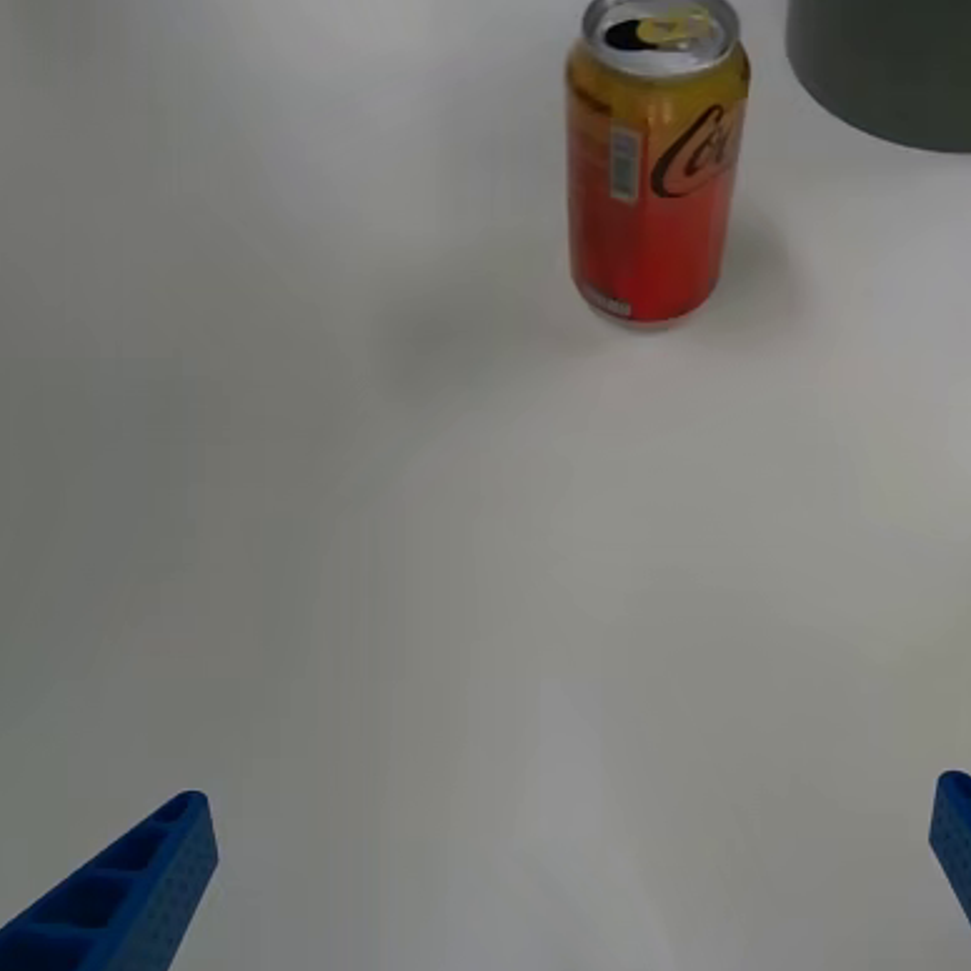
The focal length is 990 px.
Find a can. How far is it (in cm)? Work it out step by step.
Location: (659, 153)
Edge pixels: (566, 151), (739, 151)
Span in the image = 739 - 566 = 173 px
True span: about 6.3 cm
Distance = focal length * true span / span in the image = 990 * 6.3 / 173 = 36.1 cm
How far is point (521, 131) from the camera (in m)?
0.489
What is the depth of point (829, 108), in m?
0.497
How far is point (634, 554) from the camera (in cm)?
37.0
